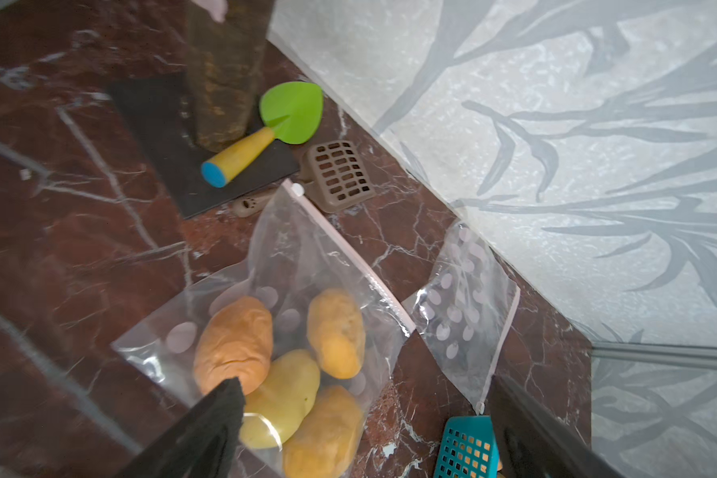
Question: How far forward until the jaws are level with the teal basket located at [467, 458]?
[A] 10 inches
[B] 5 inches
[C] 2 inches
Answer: B

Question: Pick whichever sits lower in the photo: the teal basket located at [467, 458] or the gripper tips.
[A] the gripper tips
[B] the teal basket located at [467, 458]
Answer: B

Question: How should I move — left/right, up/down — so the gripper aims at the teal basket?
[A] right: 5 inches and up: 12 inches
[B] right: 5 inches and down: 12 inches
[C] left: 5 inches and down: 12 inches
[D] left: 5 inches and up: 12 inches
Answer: B

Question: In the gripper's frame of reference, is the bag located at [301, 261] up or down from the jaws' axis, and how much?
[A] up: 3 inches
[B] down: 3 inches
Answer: B

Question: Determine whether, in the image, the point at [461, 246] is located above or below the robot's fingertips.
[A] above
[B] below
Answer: A

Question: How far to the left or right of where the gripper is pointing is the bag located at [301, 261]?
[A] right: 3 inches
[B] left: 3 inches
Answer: B

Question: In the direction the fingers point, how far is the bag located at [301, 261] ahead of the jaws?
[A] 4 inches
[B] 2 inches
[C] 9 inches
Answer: C

